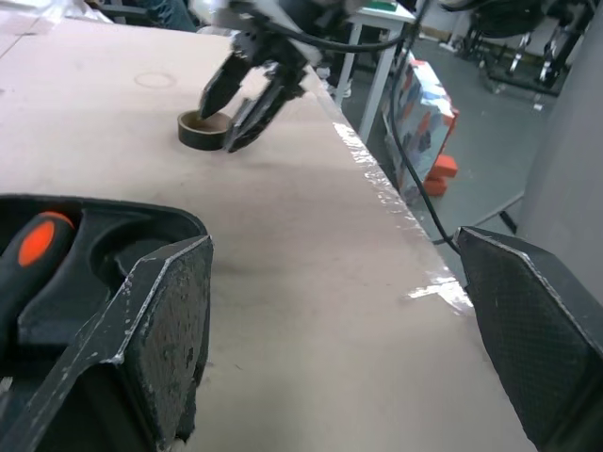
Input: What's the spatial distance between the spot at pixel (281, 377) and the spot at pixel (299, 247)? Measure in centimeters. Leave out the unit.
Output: 9.8
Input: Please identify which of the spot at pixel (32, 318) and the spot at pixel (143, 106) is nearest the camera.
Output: spot at pixel (32, 318)
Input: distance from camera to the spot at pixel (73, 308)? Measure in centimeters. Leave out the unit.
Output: 17.3
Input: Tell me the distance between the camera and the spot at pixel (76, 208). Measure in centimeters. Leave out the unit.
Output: 21.9
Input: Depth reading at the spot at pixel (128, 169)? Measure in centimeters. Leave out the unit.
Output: 29.5
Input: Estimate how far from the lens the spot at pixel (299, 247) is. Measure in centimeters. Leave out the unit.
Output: 26.2
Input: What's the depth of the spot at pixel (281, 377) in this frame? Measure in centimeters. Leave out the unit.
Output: 18.5
